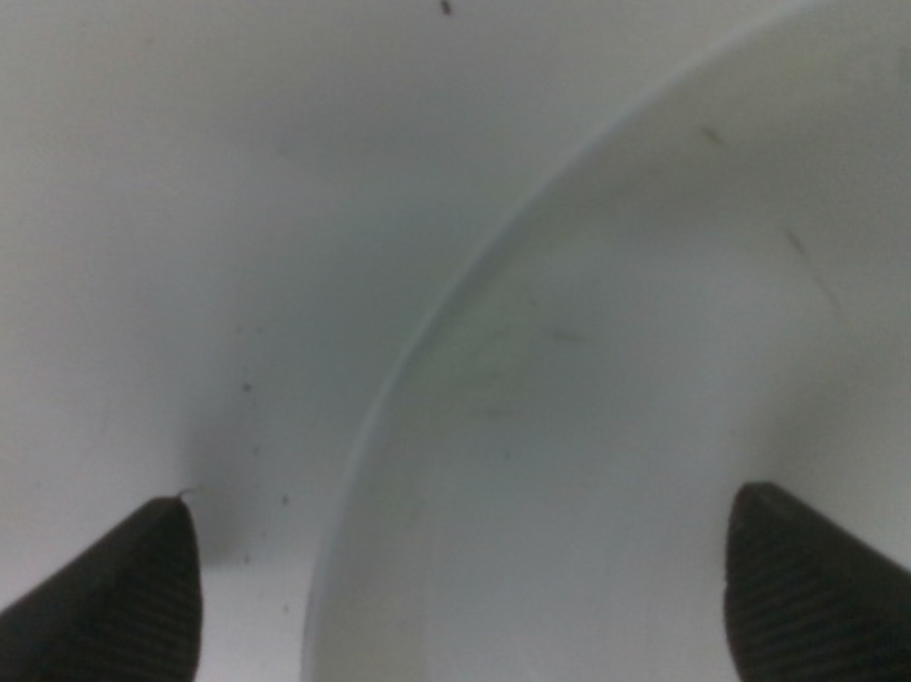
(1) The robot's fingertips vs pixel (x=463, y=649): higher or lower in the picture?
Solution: higher
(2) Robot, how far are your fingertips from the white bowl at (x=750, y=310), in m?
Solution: around 0.052 meters
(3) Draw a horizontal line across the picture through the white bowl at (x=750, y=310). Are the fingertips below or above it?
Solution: below
